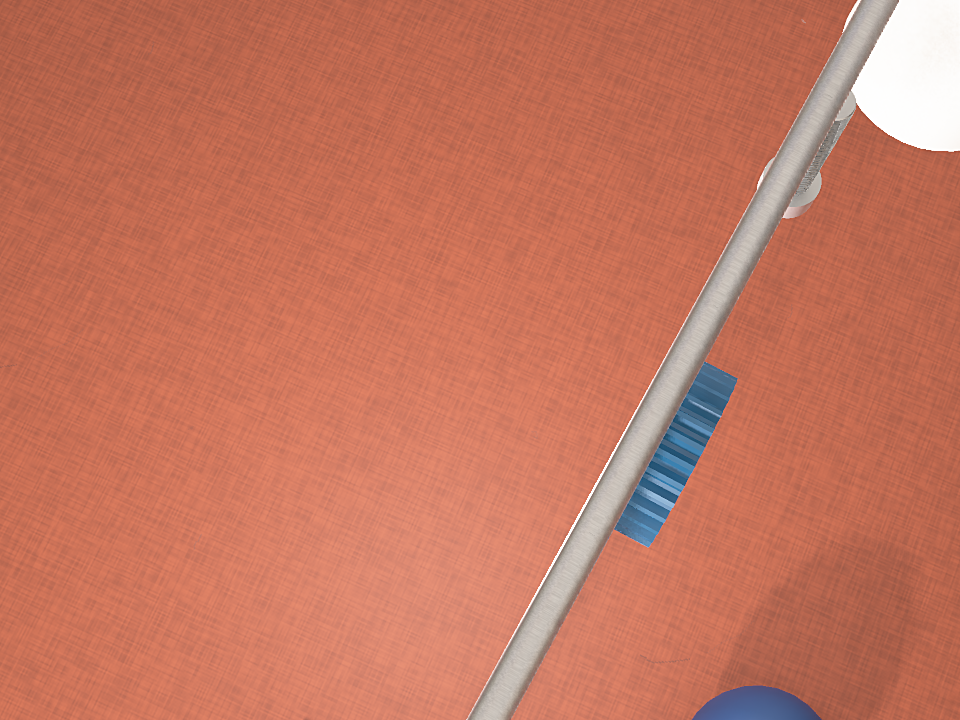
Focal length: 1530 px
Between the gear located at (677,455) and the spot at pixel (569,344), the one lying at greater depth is the spot at pixel (569,344).
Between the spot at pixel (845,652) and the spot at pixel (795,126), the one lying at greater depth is the spot at pixel (845,652).
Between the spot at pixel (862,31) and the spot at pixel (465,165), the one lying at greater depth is the spot at pixel (465,165).
